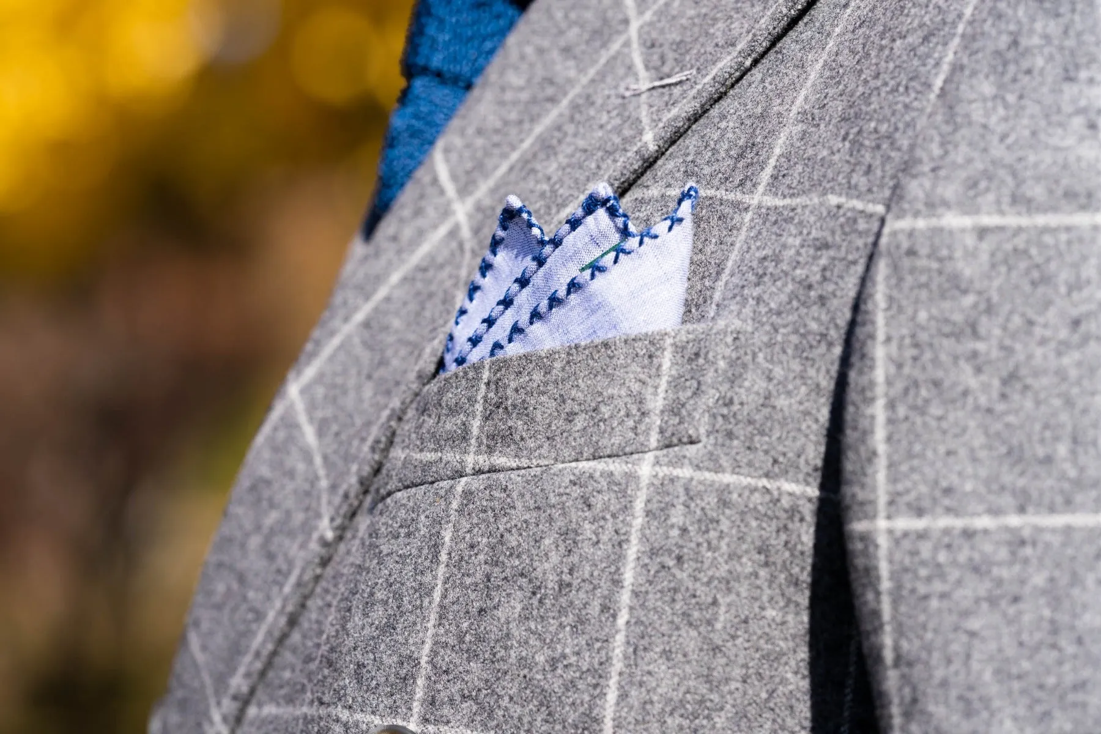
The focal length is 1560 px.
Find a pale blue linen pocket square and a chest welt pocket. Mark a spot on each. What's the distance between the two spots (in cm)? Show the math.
Pale blue linen pocket square: at (574, 281), depth ≈ 49.2 cm
Chest welt pocket: at (554, 407), depth ≈ 47.9 cm
Offset in the image plane ≈ 4.0 cm
Depth offset = 49.2 − 47.9 = 1.3 cm
Total distance = √(offset in the image plane² + depth offset²) = √(4.0² + 1.3²) = 4.2 cm
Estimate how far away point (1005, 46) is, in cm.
42.0
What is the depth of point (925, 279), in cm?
40.9
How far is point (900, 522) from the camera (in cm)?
40.2
